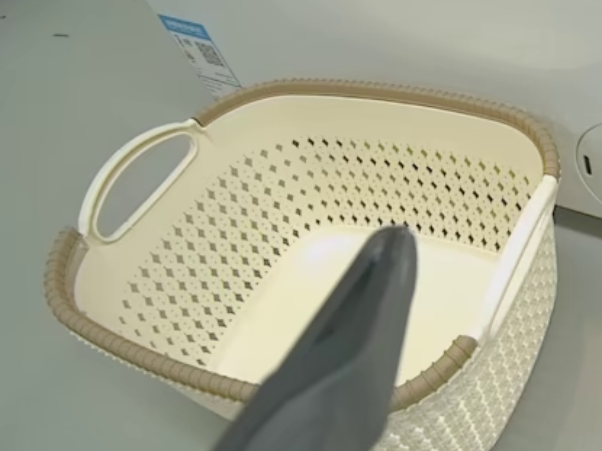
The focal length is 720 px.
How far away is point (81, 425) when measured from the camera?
0.59 meters

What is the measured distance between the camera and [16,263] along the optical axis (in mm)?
777

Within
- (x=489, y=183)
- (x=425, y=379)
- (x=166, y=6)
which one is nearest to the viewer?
(x=425, y=379)

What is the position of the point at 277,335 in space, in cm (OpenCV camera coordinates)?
(-1.7, 8.4, 57.5)

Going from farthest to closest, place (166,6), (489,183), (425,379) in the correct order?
(166,6), (489,183), (425,379)

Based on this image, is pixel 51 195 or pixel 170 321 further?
pixel 51 195

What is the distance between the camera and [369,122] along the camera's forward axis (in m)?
0.53

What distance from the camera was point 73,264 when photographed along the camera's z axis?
48.3 centimetres

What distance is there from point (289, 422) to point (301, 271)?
0.54m

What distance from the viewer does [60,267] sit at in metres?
0.47

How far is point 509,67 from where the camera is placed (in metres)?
0.45

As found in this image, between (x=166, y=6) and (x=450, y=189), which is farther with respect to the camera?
(x=166, y=6)

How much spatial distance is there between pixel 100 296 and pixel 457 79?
0.880ft

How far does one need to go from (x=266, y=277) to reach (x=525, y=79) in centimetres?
27.4

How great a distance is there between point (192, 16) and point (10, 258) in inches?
11.87

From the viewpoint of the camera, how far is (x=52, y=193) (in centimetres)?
84.4

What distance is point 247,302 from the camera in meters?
0.60

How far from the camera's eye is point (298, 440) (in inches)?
3.02

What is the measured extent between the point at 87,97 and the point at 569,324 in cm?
69.0

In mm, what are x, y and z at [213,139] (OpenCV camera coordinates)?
(-61, -63, 566)

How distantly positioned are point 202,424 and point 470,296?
0.694 feet

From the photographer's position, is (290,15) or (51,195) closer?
(290,15)

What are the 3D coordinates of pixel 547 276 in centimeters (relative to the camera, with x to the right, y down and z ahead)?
(14.5, 3.0, 41.5)
